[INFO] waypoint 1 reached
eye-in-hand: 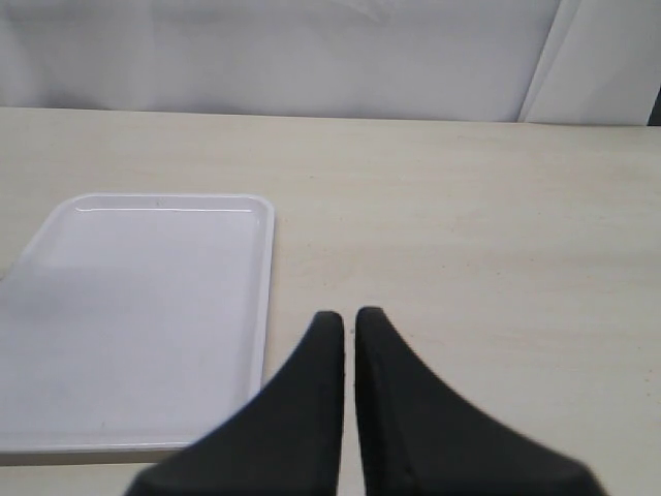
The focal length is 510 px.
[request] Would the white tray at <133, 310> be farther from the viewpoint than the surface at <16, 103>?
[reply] No
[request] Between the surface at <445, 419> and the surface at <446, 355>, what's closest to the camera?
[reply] surface at <445, 419>
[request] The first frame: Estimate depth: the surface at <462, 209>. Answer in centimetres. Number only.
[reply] 51.6
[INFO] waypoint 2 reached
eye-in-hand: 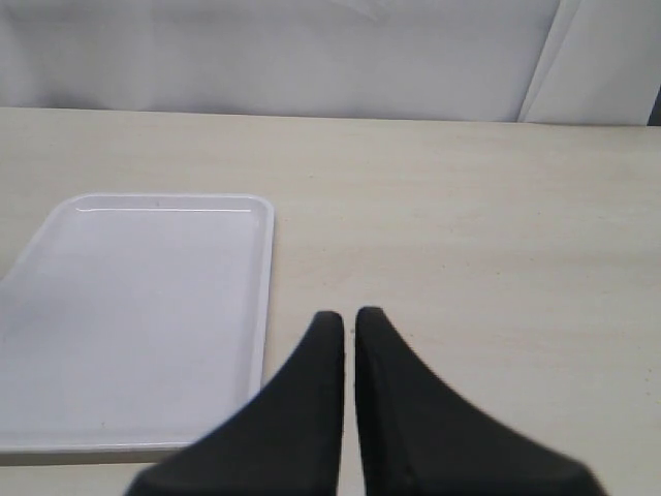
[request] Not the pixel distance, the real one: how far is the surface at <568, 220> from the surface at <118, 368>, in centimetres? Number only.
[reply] 42.9
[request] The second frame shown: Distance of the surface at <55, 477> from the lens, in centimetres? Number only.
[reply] 28.0
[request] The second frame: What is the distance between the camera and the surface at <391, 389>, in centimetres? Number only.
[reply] 7.9
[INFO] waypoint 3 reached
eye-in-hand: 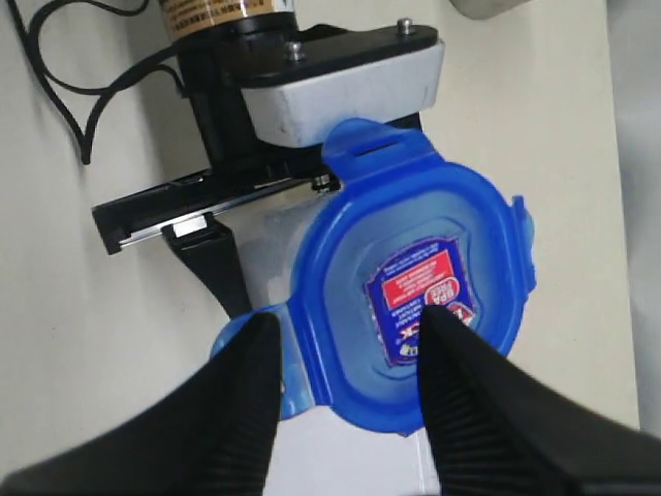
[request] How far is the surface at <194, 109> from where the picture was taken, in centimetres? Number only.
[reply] 21.4
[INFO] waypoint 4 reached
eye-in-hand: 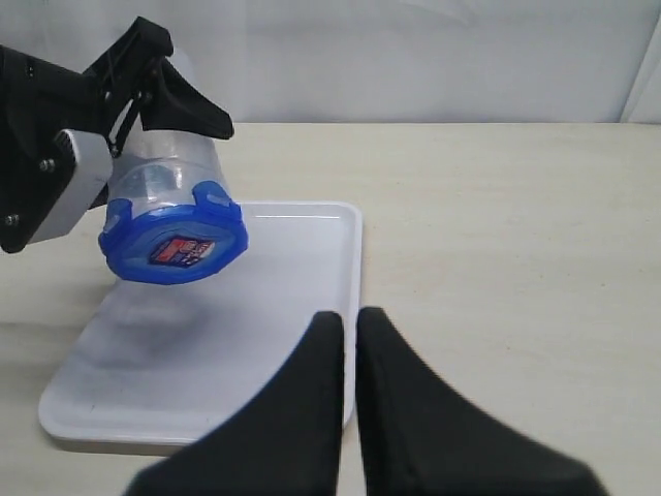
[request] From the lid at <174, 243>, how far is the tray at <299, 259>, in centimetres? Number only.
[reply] 18.0
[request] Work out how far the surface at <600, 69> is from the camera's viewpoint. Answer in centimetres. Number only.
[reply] 62.9
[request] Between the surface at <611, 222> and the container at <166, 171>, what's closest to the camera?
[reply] container at <166, 171>
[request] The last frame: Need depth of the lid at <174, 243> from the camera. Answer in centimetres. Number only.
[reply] 28.8
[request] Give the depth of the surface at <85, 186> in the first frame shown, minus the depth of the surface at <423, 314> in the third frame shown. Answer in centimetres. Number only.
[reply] 42.3
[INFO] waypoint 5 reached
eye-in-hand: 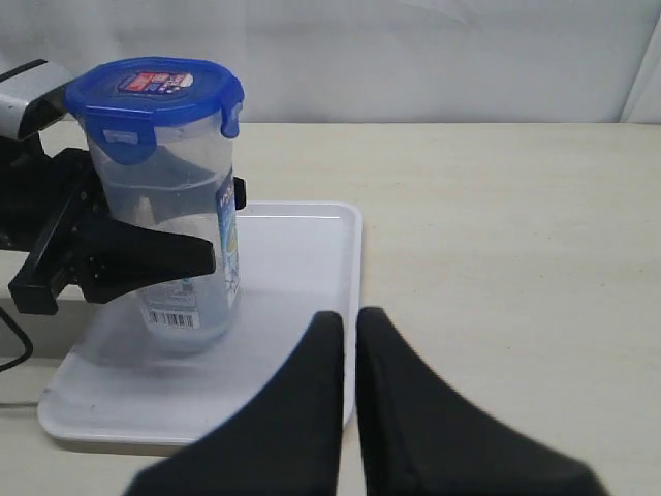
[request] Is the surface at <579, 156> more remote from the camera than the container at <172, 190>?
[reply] Yes
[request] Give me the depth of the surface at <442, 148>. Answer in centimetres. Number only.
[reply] 63.8
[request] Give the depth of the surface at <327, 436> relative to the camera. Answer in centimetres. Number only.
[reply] 6.5
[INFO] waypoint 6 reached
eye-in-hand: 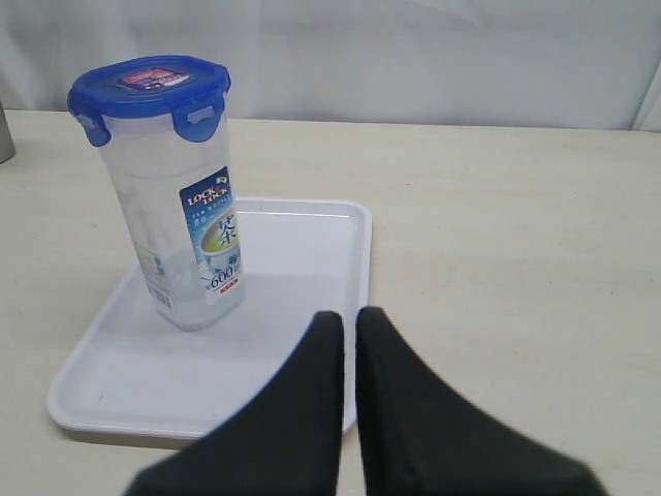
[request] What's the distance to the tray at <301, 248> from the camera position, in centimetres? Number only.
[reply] 46.8
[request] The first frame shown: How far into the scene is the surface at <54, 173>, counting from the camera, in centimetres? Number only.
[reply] 55.9
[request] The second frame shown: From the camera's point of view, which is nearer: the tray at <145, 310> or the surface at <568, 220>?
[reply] tray at <145, 310>
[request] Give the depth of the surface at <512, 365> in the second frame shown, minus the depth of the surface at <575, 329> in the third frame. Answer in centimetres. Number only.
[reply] -12.7
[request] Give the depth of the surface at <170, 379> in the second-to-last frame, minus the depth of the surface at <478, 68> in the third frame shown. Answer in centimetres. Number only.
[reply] -8.5
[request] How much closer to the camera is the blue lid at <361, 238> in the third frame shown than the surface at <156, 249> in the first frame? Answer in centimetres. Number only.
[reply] 29.4
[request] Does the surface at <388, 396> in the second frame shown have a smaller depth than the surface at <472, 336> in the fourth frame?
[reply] Yes
